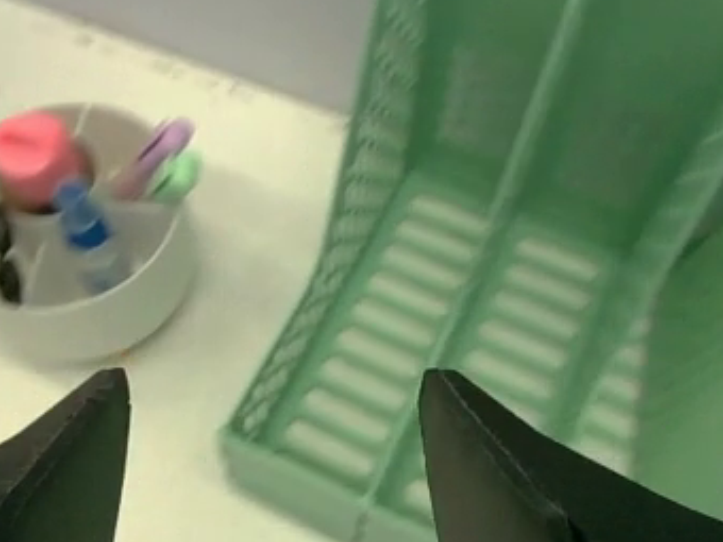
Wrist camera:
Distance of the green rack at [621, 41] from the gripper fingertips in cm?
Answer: Right now, the green rack is 35.3 cm from the gripper tips.
